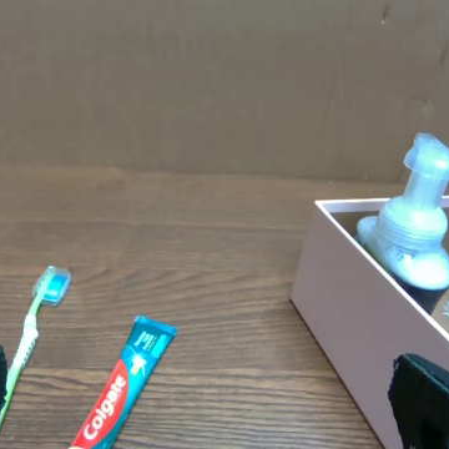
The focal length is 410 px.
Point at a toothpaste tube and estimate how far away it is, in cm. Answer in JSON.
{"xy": [152, 334], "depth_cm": 31.5}
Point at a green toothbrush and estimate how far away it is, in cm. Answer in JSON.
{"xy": [53, 282], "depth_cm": 35.8}
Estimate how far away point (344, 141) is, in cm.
60.5
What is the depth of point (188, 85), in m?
0.552
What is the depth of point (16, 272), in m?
0.381
